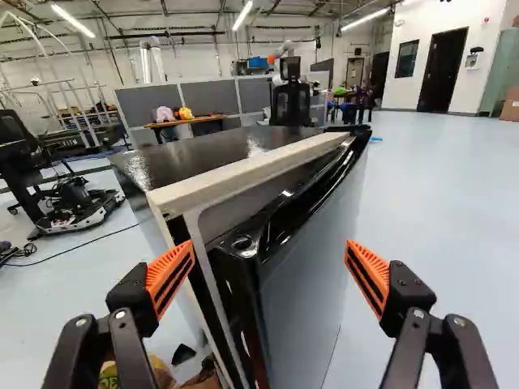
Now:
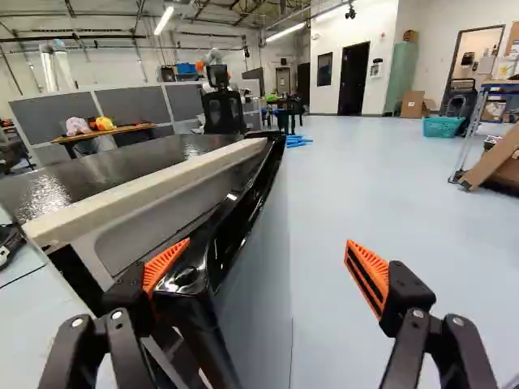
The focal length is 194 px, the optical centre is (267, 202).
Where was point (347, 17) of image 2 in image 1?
[442, 1]
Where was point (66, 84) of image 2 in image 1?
[158, 77]
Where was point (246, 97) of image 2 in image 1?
[315, 90]
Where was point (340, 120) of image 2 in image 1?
[420, 117]
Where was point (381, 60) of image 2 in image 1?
[481, 49]
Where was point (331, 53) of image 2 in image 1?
[417, 41]
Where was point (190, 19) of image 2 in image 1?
[266, 13]
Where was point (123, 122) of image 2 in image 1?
[199, 113]
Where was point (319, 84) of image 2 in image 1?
[397, 76]
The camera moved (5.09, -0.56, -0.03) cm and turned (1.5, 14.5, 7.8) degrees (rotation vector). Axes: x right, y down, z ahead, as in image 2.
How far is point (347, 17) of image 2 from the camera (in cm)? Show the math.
Same point in image 1: (442, 1)
Lens distortion: too large to triangulate
Depth ≈ 520.6 cm
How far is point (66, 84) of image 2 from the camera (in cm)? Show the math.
Same point in image 1: (158, 77)
Lens distortion: too large to triangulate
Depth ≈ 224.2 cm
